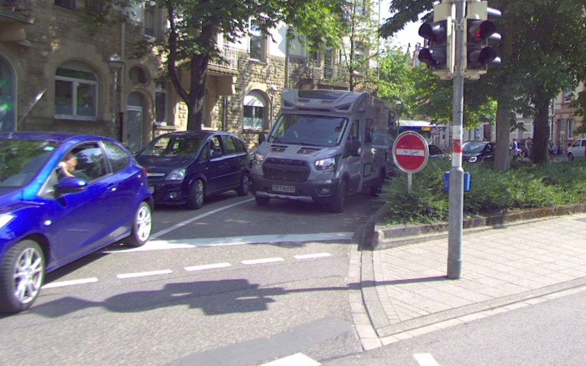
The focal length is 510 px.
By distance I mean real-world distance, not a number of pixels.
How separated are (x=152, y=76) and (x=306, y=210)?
44.6 feet

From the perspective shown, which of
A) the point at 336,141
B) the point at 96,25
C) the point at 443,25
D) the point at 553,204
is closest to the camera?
the point at 443,25

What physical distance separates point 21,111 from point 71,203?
13.2 metres

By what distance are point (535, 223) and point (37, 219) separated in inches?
295

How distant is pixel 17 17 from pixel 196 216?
32.0ft

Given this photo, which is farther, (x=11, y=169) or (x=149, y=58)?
(x=149, y=58)

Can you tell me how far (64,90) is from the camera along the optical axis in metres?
21.3

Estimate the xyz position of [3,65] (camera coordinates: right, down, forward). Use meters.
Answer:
(-8.81, -3.52, 16.68)

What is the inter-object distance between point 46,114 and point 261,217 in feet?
37.0

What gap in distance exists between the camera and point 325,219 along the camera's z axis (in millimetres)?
9850

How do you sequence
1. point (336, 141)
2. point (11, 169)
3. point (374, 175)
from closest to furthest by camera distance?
1. point (11, 169)
2. point (336, 141)
3. point (374, 175)

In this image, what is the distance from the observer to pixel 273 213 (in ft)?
32.9

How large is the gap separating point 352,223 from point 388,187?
4.72ft

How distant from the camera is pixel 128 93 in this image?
20.8 meters

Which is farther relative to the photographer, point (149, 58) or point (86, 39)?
point (149, 58)

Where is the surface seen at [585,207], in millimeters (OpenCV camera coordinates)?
(5921, 489, 9863)

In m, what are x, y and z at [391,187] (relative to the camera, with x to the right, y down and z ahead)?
(1.56, 0.06, 7.92)

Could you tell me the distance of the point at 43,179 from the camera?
6004mm

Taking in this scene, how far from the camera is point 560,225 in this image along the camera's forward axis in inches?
335

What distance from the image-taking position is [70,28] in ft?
59.3

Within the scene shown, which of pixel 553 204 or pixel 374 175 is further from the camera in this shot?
pixel 374 175

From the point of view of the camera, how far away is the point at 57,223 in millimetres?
4985

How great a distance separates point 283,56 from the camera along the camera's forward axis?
92.7ft
